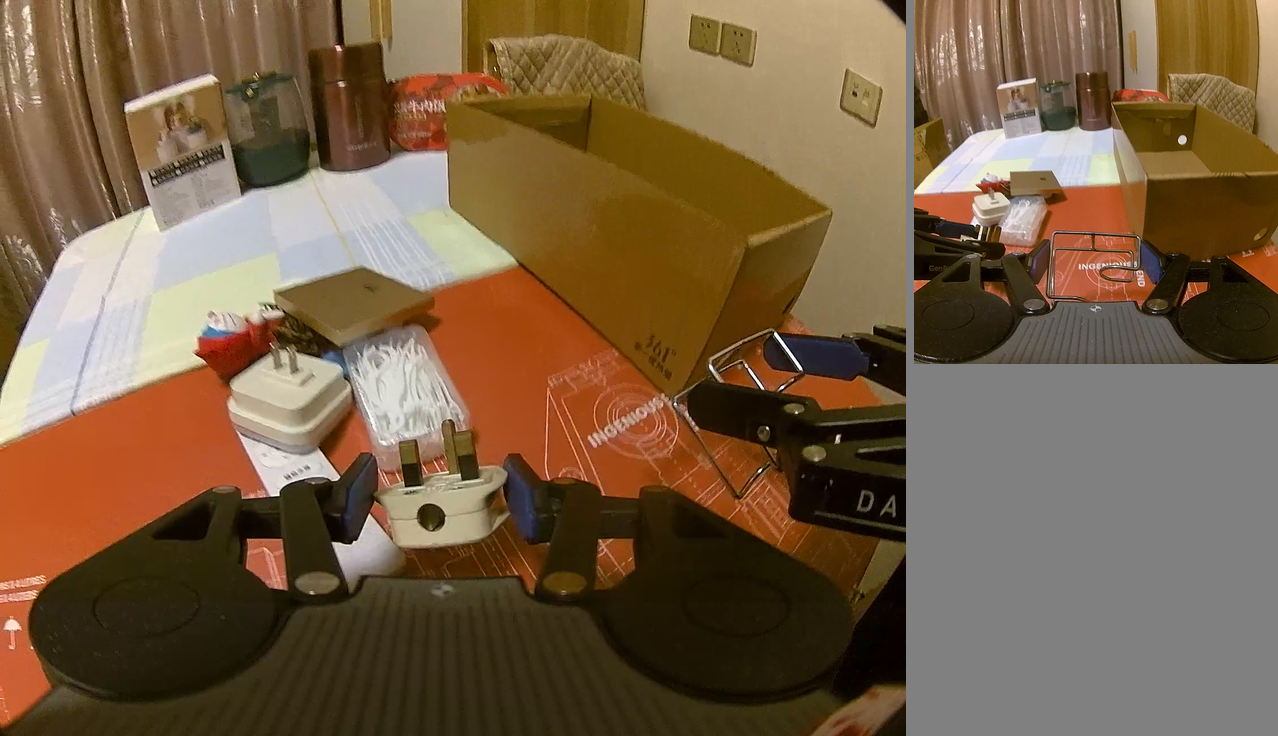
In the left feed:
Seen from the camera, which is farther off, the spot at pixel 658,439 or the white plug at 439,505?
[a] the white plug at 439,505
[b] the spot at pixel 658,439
[b] the spot at pixel 658,439

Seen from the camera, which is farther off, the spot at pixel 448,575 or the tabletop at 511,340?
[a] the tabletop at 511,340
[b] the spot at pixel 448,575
[a] the tabletop at 511,340

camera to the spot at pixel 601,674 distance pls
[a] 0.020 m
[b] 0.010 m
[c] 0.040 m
[c] 0.040 m

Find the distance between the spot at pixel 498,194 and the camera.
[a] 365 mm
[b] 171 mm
[a] 365 mm

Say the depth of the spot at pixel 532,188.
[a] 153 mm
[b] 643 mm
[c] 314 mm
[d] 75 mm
[c] 314 mm

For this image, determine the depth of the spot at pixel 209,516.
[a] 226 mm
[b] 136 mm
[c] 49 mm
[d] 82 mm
[d] 82 mm

